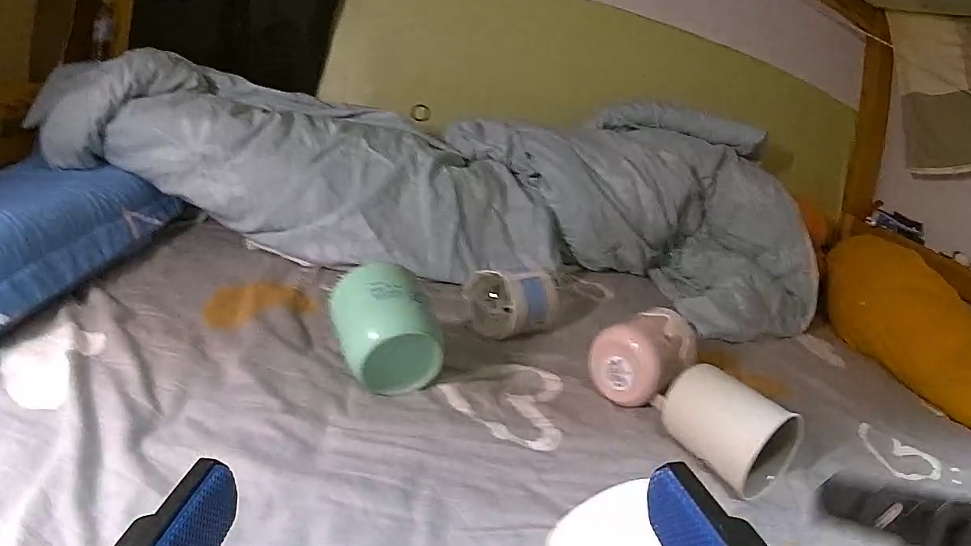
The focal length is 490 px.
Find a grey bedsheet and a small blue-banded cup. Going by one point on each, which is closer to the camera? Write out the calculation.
Grey bedsheet: pixel (363, 506), depth ≈ 27.7 cm
Small blue-banded cup: pixel (516, 301), depth ≈ 52.6 cm
Compare the depths: 27.7 < 52.6
Answer: grey bedsheet
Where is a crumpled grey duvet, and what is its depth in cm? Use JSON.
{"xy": [442, 181], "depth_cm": 66.0}
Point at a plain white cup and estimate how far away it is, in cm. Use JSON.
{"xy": [731, 427], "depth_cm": 32.6}
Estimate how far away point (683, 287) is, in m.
0.787
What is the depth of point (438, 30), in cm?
93.6
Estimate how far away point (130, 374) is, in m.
0.333
